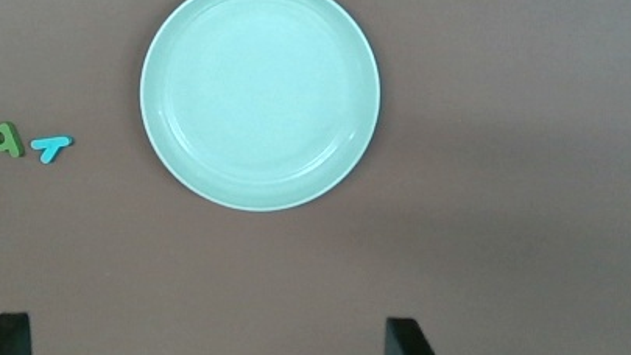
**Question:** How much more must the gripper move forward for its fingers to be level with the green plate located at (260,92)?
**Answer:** 14.2 in

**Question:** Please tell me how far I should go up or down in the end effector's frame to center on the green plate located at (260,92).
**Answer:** up: 1.4 in

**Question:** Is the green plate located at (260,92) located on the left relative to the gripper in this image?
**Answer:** no

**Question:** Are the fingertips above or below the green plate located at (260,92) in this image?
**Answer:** below

